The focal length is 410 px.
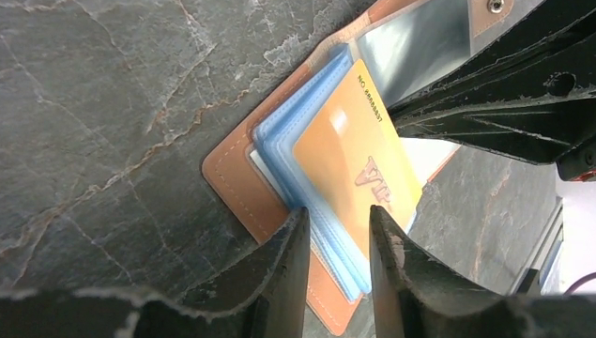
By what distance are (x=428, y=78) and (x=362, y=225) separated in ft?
0.277

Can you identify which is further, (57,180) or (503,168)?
(503,168)

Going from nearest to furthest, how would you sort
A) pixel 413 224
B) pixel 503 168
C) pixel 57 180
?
pixel 57 180
pixel 413 224
pixel 503 168

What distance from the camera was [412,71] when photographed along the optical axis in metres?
0.189

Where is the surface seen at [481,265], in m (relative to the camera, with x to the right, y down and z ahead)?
(0.153, 0.080, 0.322)

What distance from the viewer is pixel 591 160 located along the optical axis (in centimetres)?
15.7

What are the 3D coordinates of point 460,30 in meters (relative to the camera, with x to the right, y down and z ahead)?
(0.083, -0.071, 0.199)

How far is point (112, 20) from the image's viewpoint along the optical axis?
108mm

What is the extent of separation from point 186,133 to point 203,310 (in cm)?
7.0

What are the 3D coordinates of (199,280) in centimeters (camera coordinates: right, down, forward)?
(-3.0, 3.4, 13.0)

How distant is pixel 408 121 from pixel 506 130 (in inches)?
1.79

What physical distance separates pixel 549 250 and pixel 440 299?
57.0 cm

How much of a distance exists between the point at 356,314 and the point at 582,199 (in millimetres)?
561

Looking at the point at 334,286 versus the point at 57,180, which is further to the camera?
the point at 334,286

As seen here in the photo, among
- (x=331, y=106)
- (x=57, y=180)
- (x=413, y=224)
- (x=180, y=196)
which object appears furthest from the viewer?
(x=413, y=224)

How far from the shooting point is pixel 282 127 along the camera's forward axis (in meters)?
0.138

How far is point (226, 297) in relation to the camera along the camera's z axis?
0.242 ft

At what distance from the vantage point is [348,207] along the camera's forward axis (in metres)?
0.161

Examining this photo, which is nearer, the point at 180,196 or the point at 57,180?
the point at 57,180

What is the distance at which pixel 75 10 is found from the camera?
10.3 cm

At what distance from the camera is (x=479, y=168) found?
31.0 centimetres

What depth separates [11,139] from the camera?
95mm

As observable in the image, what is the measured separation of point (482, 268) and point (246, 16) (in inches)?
11.29
